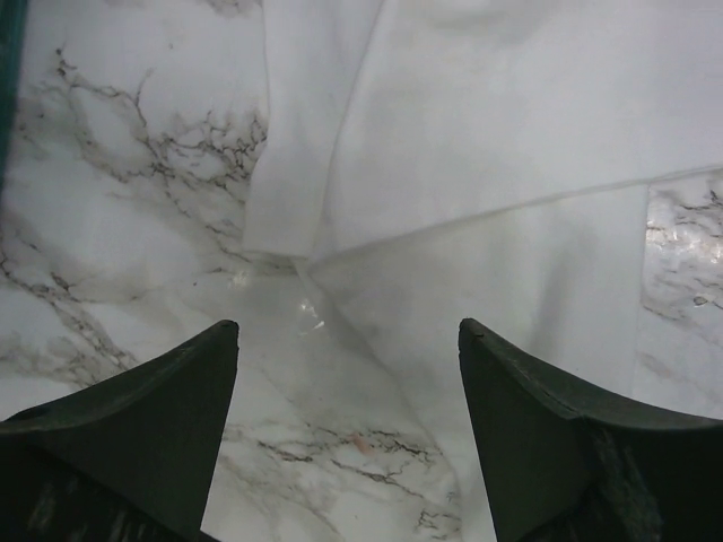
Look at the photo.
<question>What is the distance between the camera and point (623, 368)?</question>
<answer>The photo places point (623, 368) at a depth of 18.4 cm.</answer>
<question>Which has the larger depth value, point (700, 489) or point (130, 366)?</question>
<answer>Depth comparison of point (700, 489) and point (130, 366): the farther is point (130, 366).</answer>
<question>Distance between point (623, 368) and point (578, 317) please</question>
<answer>Point (578, 317) lies at a distance from point (623, 368) of about 2.8 cm.</answer>
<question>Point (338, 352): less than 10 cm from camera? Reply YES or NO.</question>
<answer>NO</answer>
